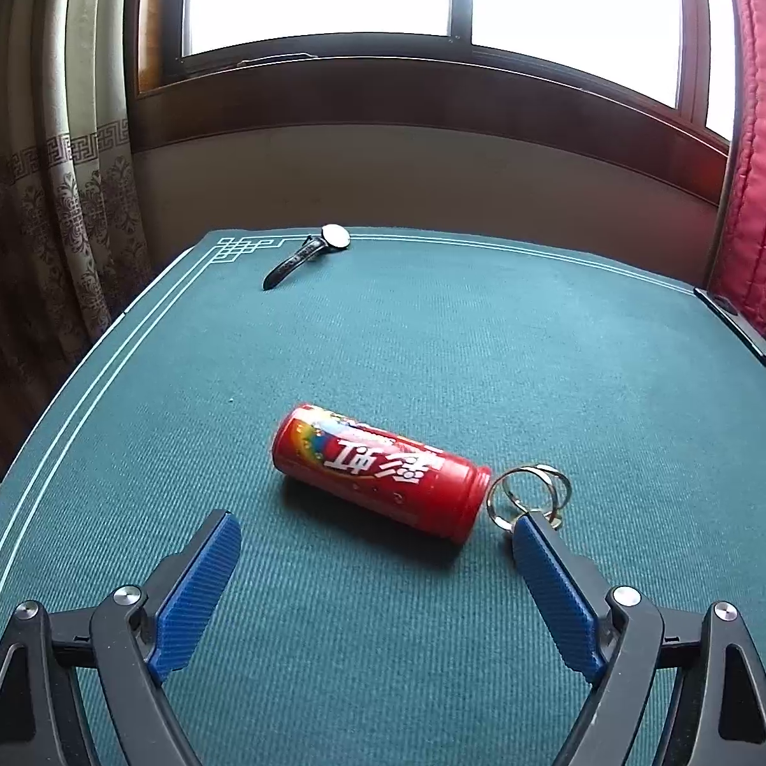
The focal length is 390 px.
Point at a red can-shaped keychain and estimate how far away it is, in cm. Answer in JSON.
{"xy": [378, 471], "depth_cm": 15.1}
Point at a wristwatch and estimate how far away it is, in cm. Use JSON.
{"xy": [309, 254], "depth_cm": 33.0}
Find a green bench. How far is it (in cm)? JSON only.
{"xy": [437, 330], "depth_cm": 26.9}
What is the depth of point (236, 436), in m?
0.20
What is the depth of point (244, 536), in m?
0.16
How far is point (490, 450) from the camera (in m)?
0.19
